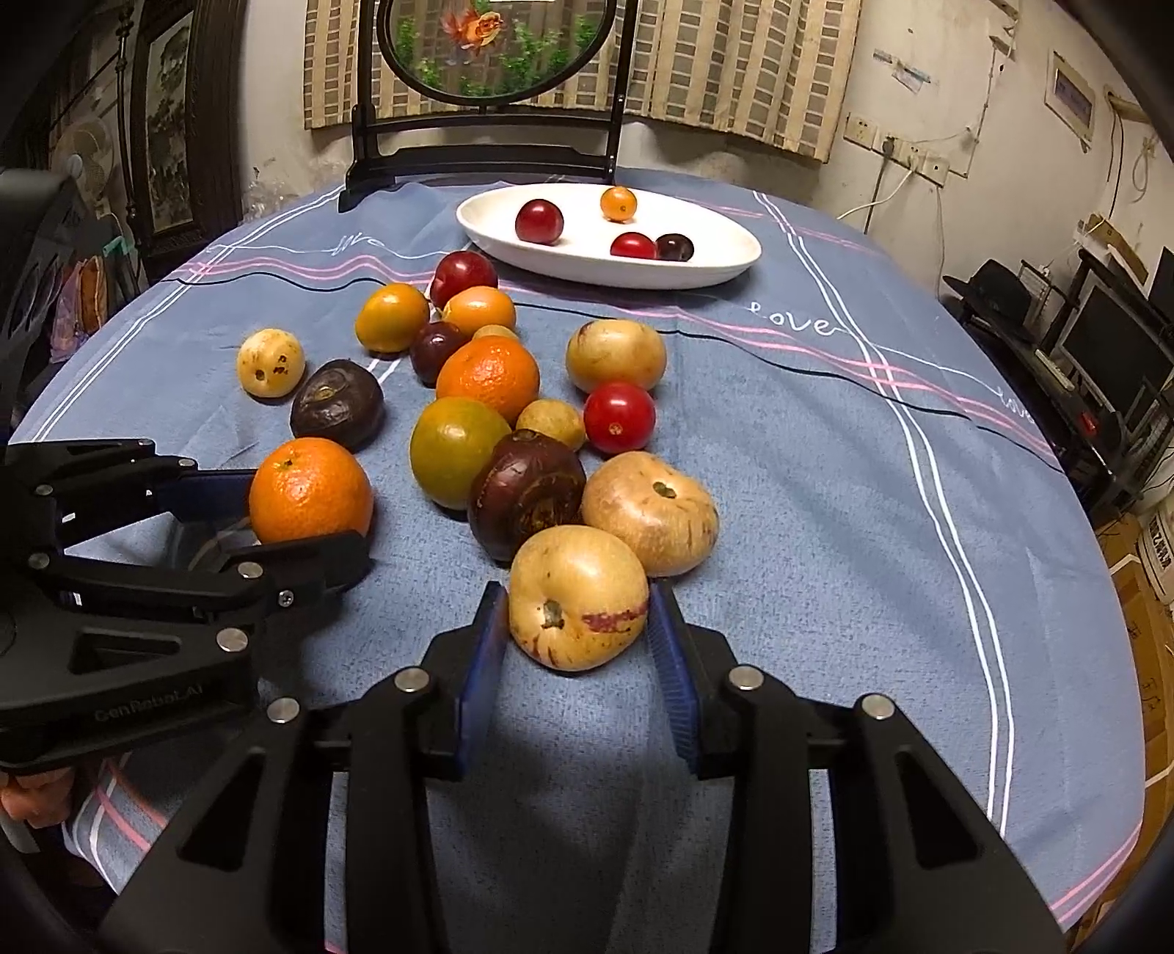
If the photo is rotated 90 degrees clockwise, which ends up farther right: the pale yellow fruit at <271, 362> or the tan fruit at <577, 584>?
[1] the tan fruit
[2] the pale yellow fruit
2
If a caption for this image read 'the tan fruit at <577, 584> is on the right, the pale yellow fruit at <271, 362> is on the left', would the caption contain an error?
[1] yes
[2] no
2
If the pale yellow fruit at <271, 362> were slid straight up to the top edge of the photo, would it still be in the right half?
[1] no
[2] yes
1
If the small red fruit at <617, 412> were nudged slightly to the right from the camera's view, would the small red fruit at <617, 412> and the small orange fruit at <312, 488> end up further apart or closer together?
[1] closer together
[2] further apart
2
